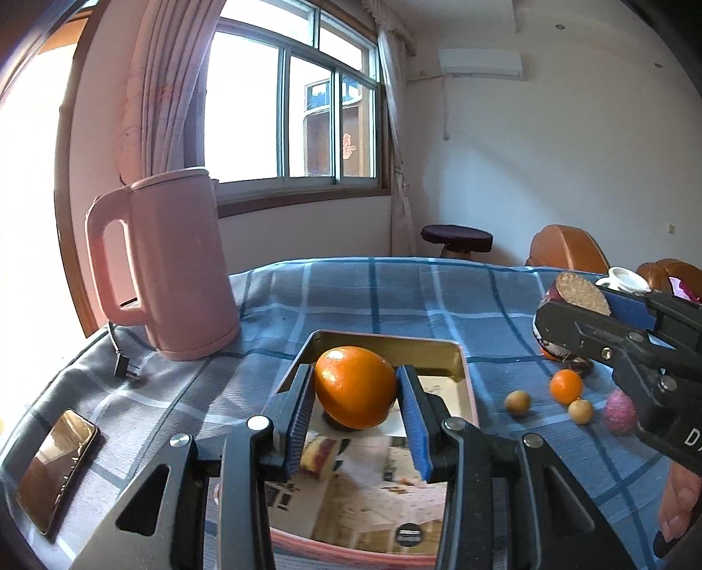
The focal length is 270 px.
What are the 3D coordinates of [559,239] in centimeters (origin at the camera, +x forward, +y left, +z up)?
(117.0, -116.4, 35.8)

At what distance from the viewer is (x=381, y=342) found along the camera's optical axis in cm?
26.4

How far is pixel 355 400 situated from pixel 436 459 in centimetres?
4.2

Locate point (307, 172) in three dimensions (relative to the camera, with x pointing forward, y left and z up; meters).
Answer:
(1.580, 0.294, 0.840)

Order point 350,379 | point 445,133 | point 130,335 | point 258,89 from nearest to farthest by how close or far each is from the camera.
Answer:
point 350,379
point 130,335
point 258,89
point 445,133

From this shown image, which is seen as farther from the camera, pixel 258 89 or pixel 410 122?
pixel 410 122

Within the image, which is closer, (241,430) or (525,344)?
(241,430)

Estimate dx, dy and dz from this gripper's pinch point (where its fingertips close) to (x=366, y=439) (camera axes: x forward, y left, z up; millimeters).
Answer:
(68, -11, -76)

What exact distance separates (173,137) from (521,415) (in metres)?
1.098

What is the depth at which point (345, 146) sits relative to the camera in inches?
73.23

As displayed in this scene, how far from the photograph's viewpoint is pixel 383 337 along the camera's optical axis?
26.1 cm

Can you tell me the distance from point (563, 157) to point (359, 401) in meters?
2.743

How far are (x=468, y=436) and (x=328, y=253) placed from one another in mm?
1743

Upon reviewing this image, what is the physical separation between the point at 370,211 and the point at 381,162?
0.525 m

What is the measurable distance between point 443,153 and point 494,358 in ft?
8.323

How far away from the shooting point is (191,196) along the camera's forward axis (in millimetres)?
249

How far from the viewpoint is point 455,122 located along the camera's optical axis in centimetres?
201.0

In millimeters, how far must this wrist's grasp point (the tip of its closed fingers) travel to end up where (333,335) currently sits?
143

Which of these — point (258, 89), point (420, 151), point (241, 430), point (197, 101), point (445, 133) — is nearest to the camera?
point (241, 430)

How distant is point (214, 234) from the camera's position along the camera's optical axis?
0.300 m

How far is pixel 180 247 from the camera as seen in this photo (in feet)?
0.842

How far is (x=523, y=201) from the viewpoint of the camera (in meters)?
1.993

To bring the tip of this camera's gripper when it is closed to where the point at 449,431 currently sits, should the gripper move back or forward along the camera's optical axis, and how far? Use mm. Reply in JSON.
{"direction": "back", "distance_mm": 57}

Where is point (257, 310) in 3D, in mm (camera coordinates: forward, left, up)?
(392, 146, -13)

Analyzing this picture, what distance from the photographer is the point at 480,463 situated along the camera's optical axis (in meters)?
0.058

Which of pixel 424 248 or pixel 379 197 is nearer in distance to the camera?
pixel 379 197

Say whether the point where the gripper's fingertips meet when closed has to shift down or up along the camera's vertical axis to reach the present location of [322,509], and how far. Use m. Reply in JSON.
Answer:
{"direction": "down", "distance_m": 0.104}
